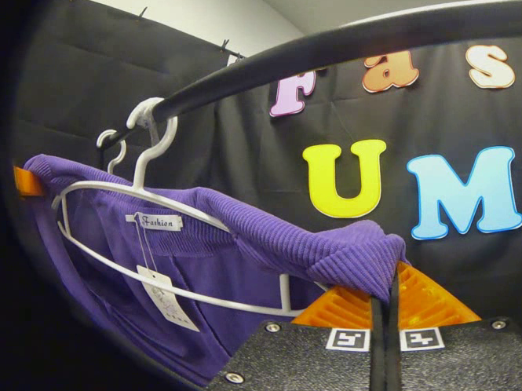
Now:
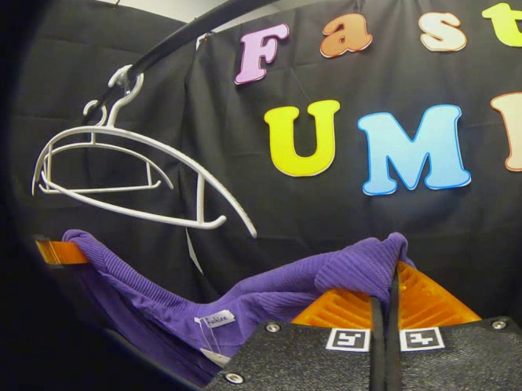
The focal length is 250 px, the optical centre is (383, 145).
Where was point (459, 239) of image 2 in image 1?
[509, 283]
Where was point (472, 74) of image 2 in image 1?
[521, 113]
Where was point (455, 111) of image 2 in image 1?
[509, 153]
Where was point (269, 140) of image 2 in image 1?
[308, 179]
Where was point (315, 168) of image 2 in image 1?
[359, 210]
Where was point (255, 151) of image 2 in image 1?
[292, 189]
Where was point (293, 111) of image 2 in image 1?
[335, 149]
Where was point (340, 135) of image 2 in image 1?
[387, 177]
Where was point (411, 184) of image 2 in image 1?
[463, 228]
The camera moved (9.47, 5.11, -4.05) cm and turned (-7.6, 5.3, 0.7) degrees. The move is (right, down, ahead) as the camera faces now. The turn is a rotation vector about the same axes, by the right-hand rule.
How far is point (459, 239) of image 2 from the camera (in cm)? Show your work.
Match in image 1: (509, 283)
Lens distortion: too large to triangulate
Depth by eye ≈ 74.4 cm
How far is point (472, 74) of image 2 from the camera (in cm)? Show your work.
Match in image 1: (521, 113)
Lens distortion: too large to triangulate
Depth by eye ≈ 86.4 cm
